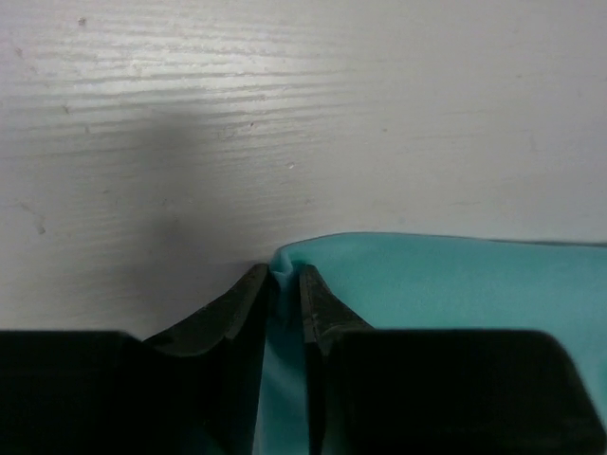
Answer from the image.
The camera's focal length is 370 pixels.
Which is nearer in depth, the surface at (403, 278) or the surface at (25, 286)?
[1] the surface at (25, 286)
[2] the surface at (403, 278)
1
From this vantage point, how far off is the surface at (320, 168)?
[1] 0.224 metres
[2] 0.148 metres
2
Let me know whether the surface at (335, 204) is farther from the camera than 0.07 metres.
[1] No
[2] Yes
2
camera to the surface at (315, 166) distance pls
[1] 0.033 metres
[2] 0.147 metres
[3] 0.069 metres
2
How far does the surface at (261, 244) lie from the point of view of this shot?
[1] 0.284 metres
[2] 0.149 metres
2
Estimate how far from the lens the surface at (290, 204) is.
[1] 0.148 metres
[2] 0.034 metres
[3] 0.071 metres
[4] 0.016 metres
1
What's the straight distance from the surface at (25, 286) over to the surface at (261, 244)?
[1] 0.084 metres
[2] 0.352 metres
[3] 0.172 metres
1
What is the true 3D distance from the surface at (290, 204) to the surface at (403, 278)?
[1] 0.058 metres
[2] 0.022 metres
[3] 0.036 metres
1
